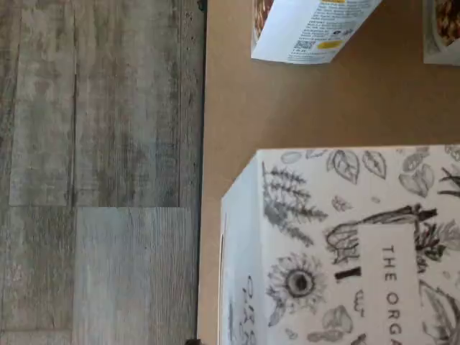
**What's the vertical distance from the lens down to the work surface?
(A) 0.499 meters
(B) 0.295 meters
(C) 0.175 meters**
B

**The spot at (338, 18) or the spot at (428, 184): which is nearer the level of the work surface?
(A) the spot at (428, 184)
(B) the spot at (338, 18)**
B

